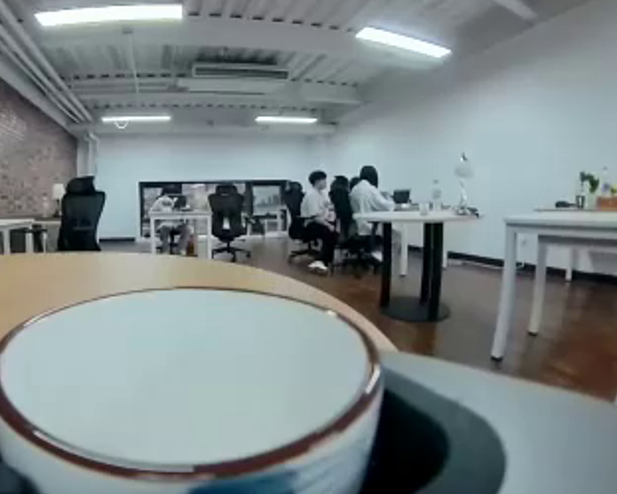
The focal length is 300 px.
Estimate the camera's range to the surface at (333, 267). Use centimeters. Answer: 340.3 cm
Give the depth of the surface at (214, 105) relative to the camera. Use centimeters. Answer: 394.7 cm
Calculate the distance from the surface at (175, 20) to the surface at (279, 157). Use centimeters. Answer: 257.5 cm
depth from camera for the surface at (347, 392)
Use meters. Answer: 0.086 m
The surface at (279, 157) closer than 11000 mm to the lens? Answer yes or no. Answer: yes
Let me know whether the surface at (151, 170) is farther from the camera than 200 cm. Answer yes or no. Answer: yes
